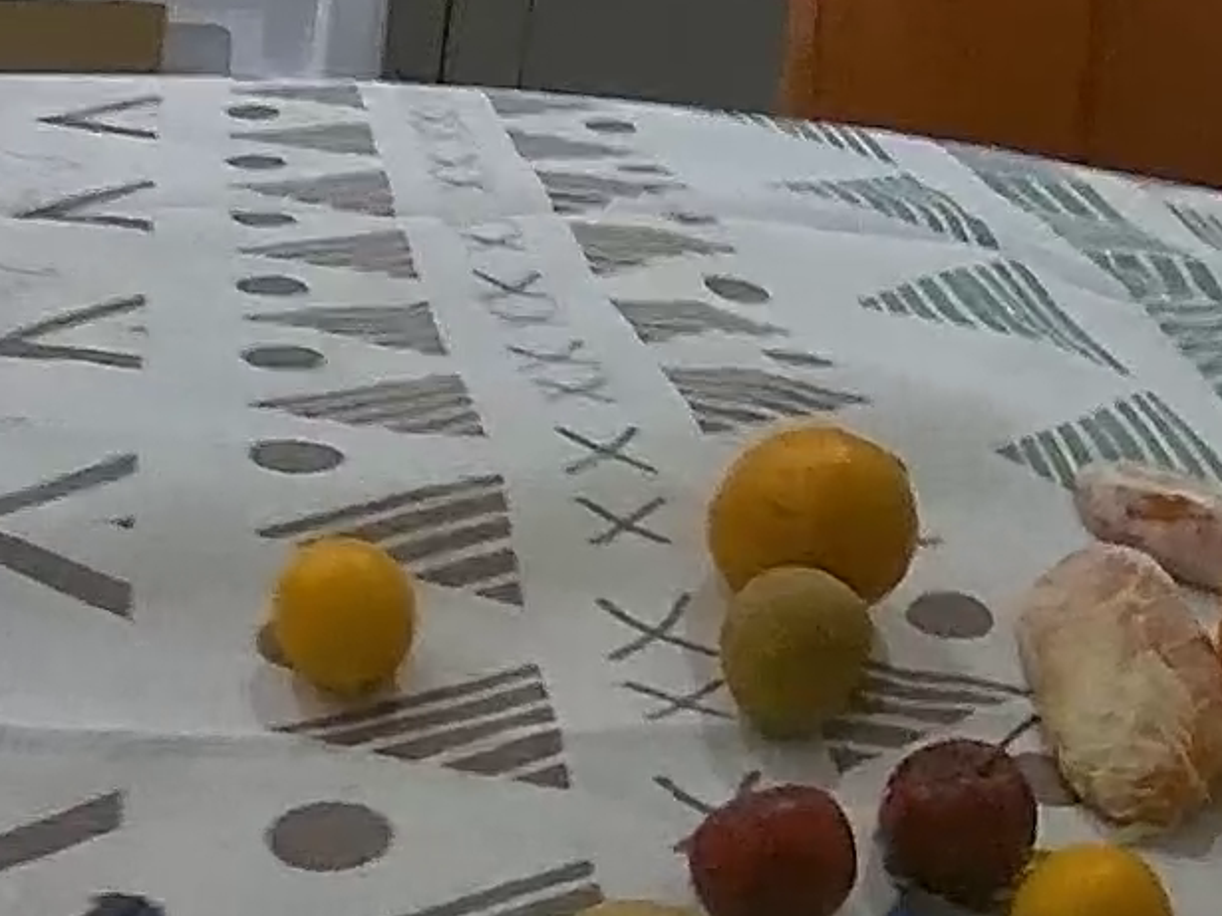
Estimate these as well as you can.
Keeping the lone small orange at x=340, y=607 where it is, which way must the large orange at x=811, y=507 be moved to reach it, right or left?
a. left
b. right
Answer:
a.
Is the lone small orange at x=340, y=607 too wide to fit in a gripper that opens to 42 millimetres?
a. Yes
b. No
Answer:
b.
